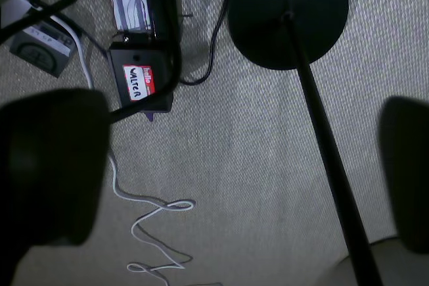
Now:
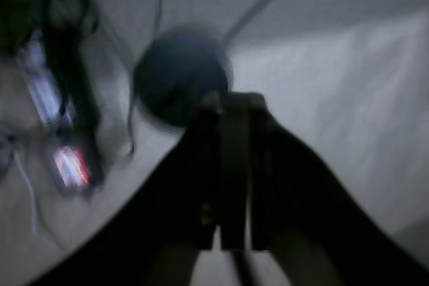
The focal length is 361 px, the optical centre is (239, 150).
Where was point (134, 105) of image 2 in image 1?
[222, 21]
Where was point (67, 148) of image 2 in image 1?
[139, 61]
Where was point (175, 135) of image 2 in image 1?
[263, 68]
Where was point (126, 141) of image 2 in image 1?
[205, 61]
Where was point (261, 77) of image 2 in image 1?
[381, 23]
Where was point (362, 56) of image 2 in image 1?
out of view
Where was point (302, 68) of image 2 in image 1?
out of view
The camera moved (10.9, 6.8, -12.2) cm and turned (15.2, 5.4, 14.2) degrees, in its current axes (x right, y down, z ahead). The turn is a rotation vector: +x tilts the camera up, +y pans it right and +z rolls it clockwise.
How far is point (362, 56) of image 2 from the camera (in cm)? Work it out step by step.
Same point in image 1: out of view, so can't triangulate
Estimated depth: about 89.3 cm
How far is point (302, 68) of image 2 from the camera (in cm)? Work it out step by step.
Same point in image 1: out of view, so can't triangulate
Estimated depth: about 86.9 cm
